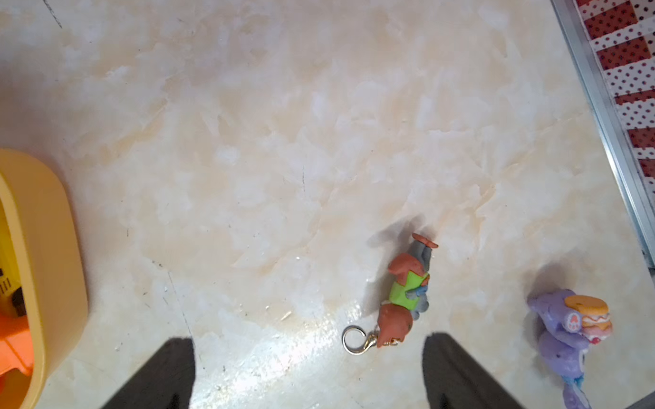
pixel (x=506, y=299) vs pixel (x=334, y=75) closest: pixel (x=334, y=75)
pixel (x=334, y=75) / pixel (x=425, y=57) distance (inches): 3
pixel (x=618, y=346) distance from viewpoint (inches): 12
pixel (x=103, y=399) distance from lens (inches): 10
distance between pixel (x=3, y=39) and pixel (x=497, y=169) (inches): 15
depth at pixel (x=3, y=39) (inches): 8
